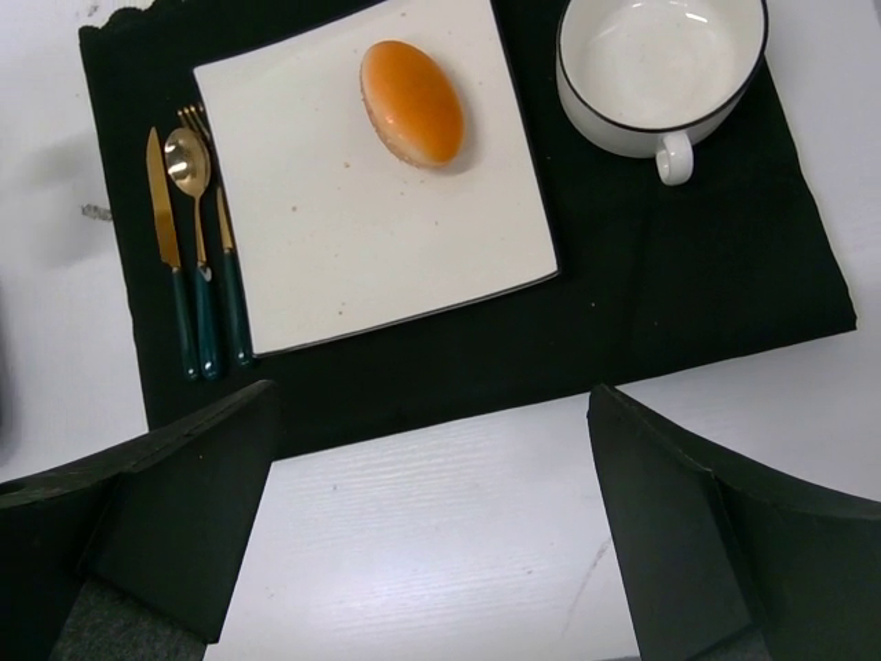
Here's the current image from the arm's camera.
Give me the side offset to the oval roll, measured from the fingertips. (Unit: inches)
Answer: Left by 0.7 inches.
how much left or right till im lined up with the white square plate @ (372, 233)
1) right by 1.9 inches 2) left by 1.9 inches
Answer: 2) left by 1.9 inches
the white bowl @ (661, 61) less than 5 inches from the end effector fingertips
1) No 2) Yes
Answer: 1) No
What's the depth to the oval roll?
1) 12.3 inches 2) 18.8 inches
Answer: 1) 12.3 inches
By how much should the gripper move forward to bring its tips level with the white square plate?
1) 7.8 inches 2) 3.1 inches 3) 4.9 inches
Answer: 1) 7.8 inches
